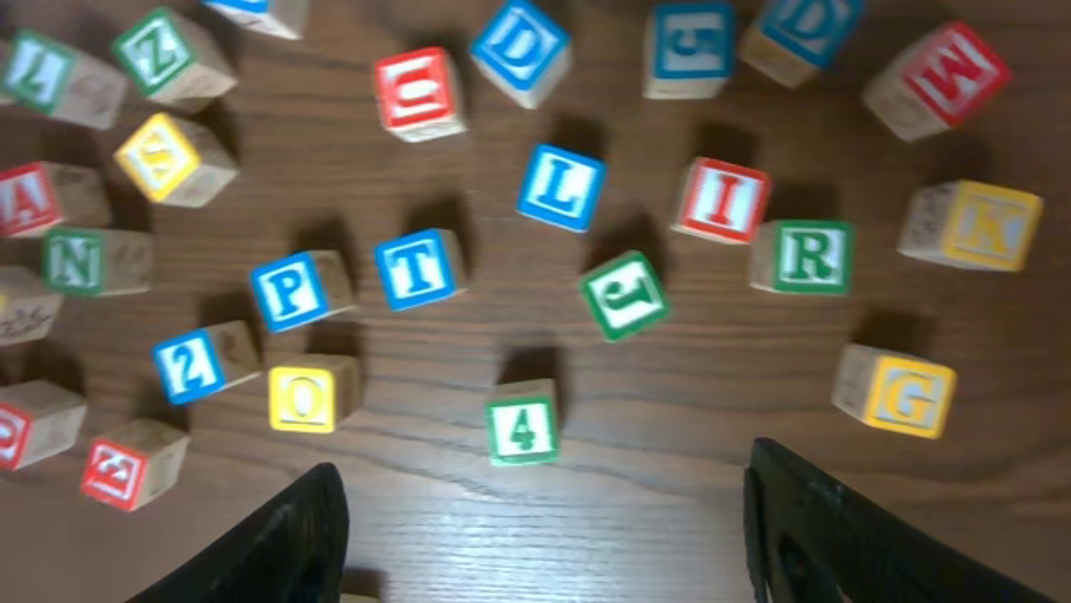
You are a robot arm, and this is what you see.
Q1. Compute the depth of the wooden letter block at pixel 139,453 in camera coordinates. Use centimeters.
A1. 25.8 centimetres

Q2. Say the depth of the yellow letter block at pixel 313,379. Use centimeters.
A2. 24.6 centimetres

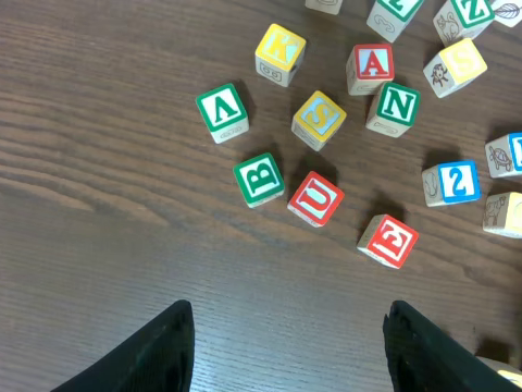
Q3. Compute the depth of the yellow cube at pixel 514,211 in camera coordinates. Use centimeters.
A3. 26.2 centimetres

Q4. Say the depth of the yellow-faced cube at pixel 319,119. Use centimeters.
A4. 26.3 centimetres

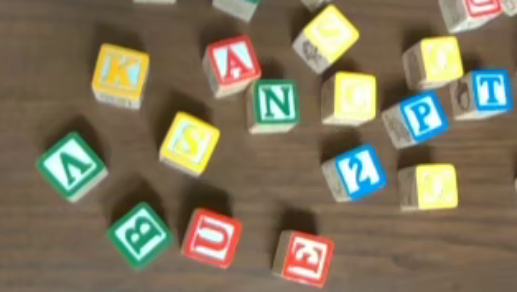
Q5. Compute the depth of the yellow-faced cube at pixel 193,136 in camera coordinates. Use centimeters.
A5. 33.8 centimetres

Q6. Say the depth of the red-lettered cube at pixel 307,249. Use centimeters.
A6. 34.5 centimetres

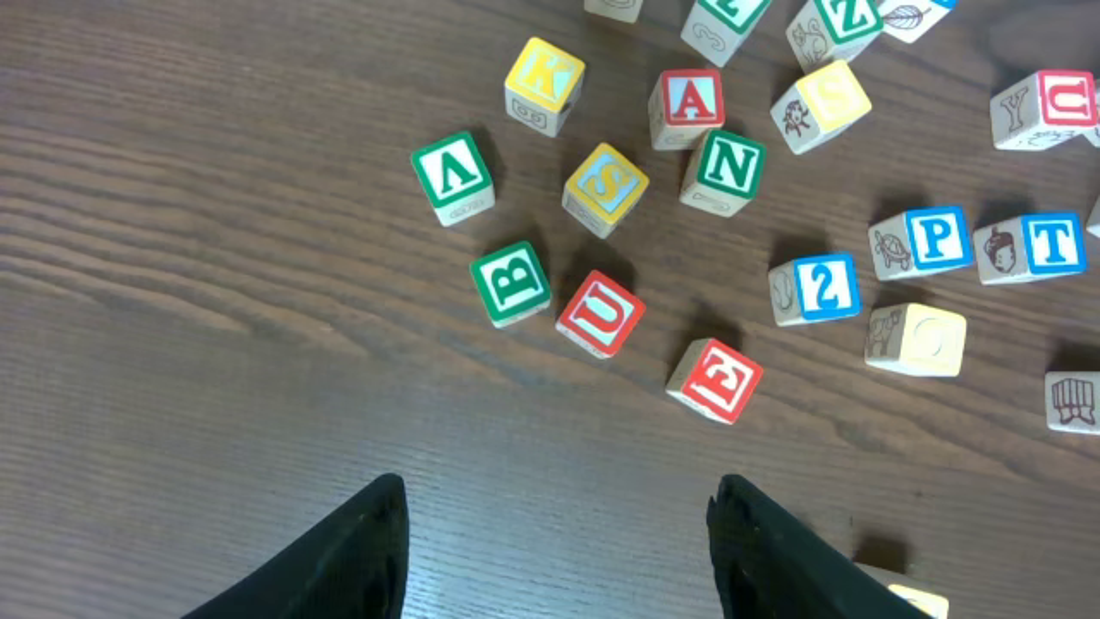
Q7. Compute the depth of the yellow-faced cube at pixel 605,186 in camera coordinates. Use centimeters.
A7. 26.3 centimetres

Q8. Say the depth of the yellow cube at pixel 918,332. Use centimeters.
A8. 26.2 centimetres

